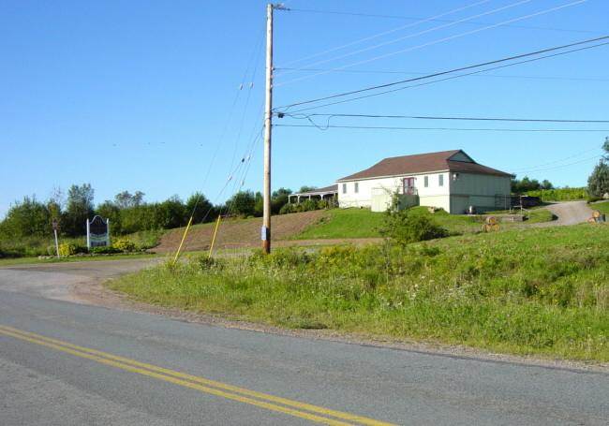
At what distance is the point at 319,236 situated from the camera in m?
48.1

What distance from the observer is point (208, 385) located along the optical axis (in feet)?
24.8

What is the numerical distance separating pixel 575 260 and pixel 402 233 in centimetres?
1526

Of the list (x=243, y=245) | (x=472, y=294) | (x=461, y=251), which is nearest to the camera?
(x=472, y=294)

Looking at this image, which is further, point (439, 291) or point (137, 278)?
point (137, 278)

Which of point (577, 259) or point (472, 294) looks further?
point (577, 259)

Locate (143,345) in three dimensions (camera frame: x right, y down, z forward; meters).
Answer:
(-2.63, 2.18, 10.22)

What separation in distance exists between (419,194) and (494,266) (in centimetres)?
4040

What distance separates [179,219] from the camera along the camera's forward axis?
7306 cm

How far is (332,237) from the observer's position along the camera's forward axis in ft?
153

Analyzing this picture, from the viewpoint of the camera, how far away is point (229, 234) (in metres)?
56.8

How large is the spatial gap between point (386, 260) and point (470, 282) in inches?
155

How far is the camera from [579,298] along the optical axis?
49.6 ft

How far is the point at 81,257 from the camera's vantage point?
4103cm

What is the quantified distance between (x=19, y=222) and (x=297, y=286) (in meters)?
57.5

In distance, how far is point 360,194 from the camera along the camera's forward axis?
208 ft

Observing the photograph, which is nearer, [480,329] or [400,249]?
[480,329]

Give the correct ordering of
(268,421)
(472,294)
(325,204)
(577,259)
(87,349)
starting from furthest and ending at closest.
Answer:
(325,204), (577,259), (472,294), (87,349), (268,421)

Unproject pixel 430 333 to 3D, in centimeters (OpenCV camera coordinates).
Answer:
(229, 220, 1136)

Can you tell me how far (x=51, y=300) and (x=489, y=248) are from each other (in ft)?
46.9

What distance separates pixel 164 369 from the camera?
27.6ft

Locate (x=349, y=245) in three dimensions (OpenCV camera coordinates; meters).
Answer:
(1.80, 1.30, 24.67)

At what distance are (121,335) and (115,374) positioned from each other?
322 cm
